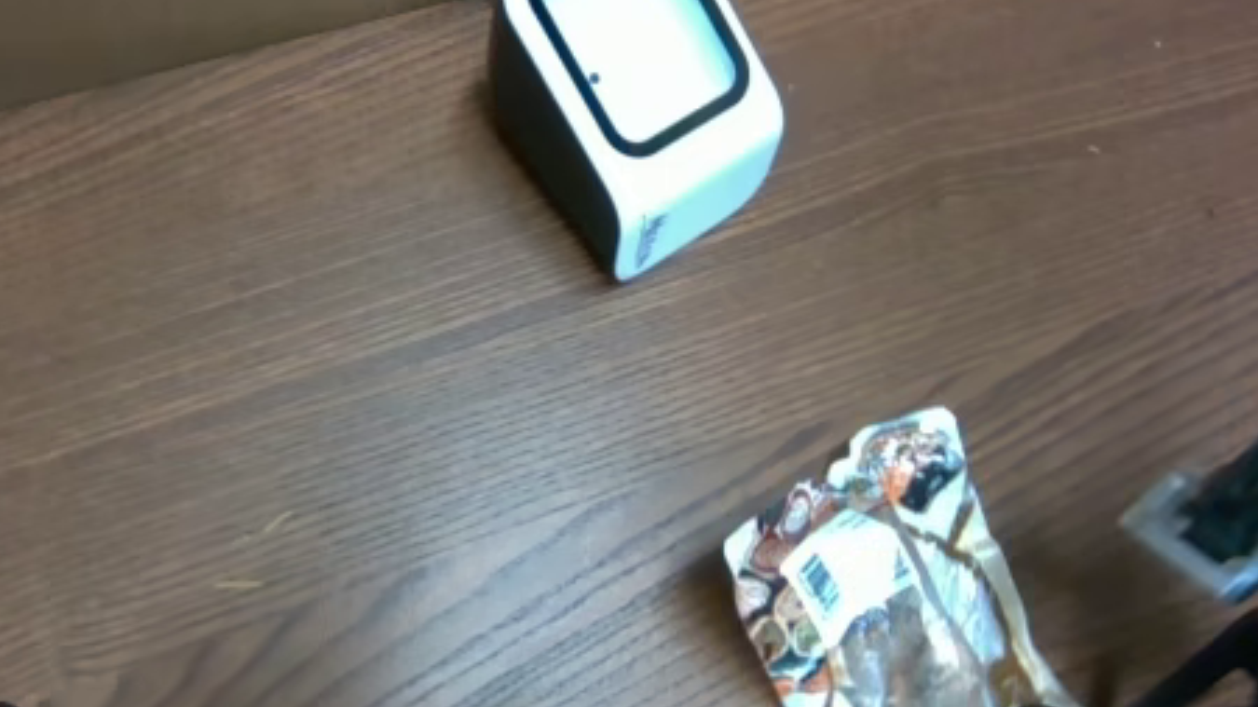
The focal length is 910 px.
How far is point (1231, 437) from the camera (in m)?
0.416
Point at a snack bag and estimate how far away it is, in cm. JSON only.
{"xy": [879, 610], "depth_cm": 37.5}
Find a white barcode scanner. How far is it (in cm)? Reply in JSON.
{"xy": [638, 107], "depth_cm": 35.2}
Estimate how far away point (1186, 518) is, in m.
0.286
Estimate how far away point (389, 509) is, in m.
0.370
